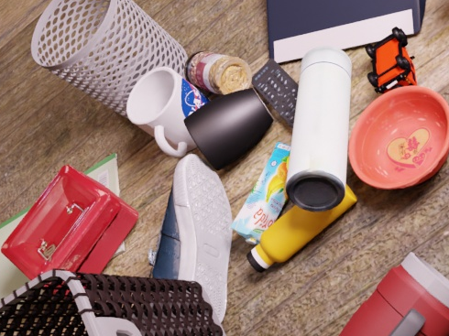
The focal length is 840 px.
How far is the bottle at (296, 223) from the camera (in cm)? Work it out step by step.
Edge pixels: (251, 265), (347, 185)
Real size parallel to the image plane ≈ 14.6 cm
Size in the image = sqrt((347 - 251)^2 + (265 - 185)^2) = 125 px
Depth = focal length * real size / size in the image = 840 * 14.6 / 125 = 98.1 cm
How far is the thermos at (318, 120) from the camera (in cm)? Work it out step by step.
Edge pixels: (328, 47), (313, 212)
Real size parallel to the image plane ≈ 19.6 cm
Size in the image = sqrt((328 - 313)^2 + (212 - 47)^2) = 166 px
Depth = focal length * real size / size in the image = 840 * 19.6 / 166 = 99.2 cm
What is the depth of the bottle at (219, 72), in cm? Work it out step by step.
Edge pixels: (186, 68), (251, 80)
Real size parallel to the image plane ≈ 9.4 cm
Size in the image = sqrt((251 - 186)^2 + (80 - 68)^2) = 66 px
Depth = focal length * real size / size in the image = 840 * 9.4 / 66 = 119.6 cm
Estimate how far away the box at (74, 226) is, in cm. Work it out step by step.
Edge pixels: (0, 304), (110, 189)
Real size parallel to the image plane ≈ 22.7 cm
Size in the image = sqrt((110 - 0)^2 + (304 - 189)^2) = 159 px
Depth = focal length * real size / size in the image = 840 * 22.7 / 159 = 119.9 cm
